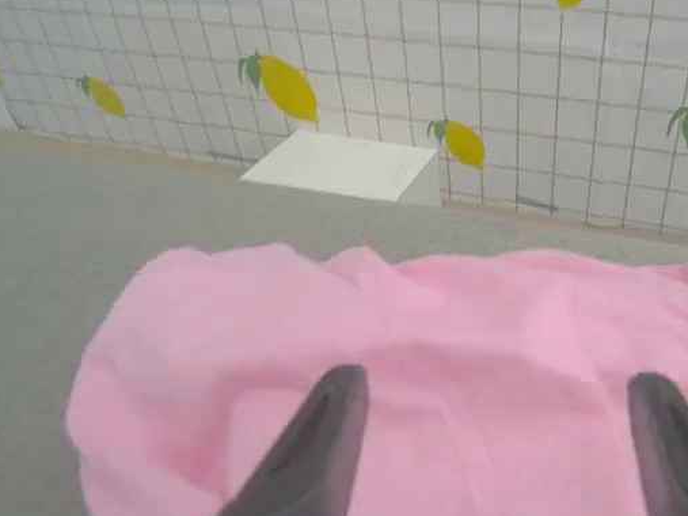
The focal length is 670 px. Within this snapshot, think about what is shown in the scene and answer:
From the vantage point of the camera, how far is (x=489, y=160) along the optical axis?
898 mm

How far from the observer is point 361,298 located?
0.193 metres

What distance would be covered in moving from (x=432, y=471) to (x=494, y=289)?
0.057 meters

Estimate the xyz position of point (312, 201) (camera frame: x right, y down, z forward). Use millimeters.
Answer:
(-17, -32, 407)

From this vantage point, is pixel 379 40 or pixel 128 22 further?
pixel 128 22

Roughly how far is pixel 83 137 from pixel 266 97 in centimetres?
41.0

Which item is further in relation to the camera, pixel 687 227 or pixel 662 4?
pixel 687 227

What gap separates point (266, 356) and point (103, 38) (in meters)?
1.036

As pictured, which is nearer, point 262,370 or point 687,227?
point 262,370

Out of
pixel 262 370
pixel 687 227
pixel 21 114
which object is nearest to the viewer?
pixel 262 370

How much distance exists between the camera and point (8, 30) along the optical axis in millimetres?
1193

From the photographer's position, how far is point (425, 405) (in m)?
0.166

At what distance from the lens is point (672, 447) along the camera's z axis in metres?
0.081

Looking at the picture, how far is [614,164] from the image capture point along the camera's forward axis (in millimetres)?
810

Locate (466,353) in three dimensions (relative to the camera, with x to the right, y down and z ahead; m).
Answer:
(0.030, 0.024, 0.163)

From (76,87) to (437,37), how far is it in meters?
0.644

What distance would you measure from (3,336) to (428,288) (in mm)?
214

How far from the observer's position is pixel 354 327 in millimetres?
182

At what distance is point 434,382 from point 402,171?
734 millimetres

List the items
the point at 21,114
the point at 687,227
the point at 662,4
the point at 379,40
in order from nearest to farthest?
the point at 662,4 < the point at 687,227 < the point at 379,40 < the point at 21,114

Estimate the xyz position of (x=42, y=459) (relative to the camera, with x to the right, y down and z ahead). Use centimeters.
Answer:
(-10.6, 7.2, 25.2)

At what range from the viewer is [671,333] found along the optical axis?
0.160 metres

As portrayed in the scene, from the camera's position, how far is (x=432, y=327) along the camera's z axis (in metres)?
0.174
